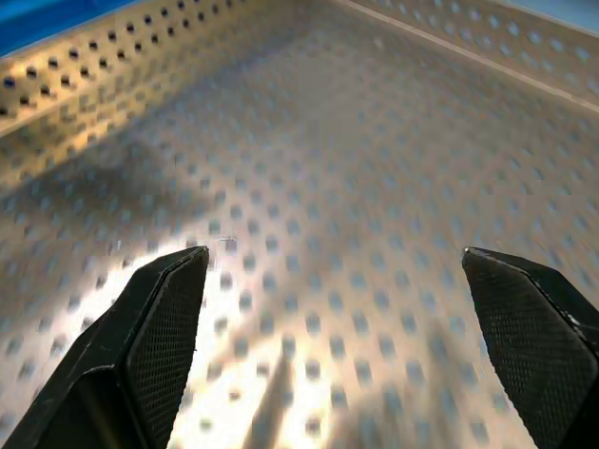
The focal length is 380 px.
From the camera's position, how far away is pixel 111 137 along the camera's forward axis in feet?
0.787

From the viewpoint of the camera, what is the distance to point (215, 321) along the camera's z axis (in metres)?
0.171

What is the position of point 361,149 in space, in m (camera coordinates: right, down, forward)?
(0.037, -0.045, 0.226)

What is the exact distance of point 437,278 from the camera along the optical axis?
0.179 m

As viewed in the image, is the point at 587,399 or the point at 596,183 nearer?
the point at 587,399

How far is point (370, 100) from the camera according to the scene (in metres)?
0.251

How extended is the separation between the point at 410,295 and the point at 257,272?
0.240ft

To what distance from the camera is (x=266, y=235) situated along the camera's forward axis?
0.640 feet

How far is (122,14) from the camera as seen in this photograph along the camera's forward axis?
258 mm

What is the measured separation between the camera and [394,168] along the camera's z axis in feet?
0.712

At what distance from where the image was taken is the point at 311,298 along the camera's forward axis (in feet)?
0.571

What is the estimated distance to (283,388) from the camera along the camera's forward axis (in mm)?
154

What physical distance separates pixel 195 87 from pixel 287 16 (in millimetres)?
108

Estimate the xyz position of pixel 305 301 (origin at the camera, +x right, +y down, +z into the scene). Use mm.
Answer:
(3, 36, 173)

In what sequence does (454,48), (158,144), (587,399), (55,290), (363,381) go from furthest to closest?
(454,48) → (158,144) → (55,290) → (363,381) → (587,399)

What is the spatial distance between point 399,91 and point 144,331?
0.782 ft

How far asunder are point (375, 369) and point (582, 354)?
4.15 inches

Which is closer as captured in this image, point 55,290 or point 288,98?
point 55,290

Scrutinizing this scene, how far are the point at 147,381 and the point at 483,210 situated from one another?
7.30 inches

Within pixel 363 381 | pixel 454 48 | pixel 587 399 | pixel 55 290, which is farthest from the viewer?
pixel 454 48

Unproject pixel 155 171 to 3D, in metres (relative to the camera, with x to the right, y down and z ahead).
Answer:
(-0.086, -0.031, 0.222)

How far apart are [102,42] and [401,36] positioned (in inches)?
8.62

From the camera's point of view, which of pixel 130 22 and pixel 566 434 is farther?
pixel 130 22
